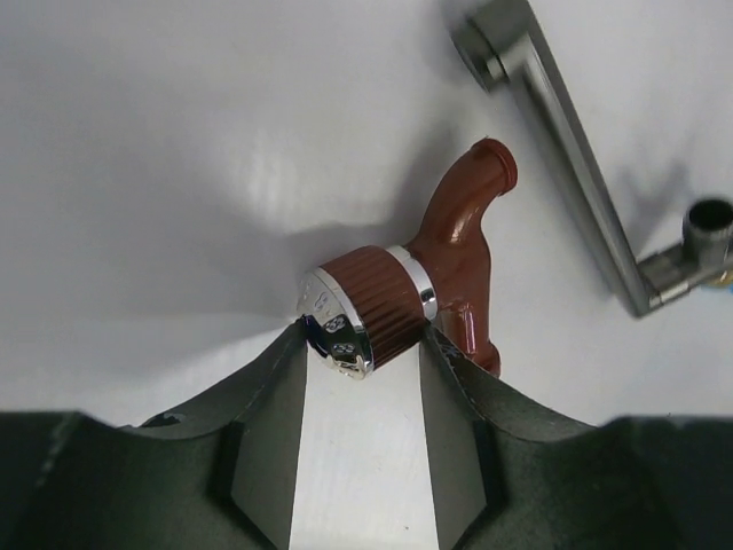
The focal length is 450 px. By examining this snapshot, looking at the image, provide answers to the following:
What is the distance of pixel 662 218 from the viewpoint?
0.846ft

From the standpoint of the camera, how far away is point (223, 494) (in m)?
0.061

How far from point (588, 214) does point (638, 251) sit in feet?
0.278

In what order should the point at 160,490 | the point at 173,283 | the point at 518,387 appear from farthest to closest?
the point at 518,387, the point at 173,283, the point at 160,490

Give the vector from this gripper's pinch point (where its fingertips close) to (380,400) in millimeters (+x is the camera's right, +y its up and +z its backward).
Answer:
(6, -35, -48)

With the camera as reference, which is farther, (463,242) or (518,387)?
(518,387)

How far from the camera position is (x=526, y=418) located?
0.243ft

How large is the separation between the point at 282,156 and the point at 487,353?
10.4 cm

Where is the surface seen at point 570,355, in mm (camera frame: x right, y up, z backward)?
(119, -43, -265)

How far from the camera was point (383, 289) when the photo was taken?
0.466ft

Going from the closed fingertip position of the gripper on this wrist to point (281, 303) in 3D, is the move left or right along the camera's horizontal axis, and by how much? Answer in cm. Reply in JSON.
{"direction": "left", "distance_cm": 2.9}

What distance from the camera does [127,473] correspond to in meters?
0.043

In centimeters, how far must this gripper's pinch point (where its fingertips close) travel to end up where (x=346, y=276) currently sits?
2.1

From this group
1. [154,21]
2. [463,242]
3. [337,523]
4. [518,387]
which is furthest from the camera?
[518,387]

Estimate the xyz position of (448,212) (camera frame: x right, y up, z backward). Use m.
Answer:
(0.027, 0.024, -0.155)

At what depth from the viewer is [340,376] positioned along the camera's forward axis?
18.1 centimetres

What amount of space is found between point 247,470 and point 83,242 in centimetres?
8.3

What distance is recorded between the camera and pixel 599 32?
0.593 ft

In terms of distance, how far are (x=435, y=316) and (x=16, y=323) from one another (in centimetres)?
12.3

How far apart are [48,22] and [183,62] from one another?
0.092 ft

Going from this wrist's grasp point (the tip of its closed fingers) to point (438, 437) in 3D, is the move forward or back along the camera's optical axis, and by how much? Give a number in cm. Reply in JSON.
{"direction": "back", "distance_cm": 4.4}

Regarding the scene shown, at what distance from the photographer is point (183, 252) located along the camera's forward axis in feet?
0.431

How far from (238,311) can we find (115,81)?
0.238ft

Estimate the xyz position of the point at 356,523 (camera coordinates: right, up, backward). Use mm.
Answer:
(-7, -119, -221)

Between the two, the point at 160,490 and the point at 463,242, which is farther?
the point at 463,242

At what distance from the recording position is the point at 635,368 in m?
0.316

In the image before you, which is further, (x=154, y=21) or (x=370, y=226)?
(x=370, y=226)
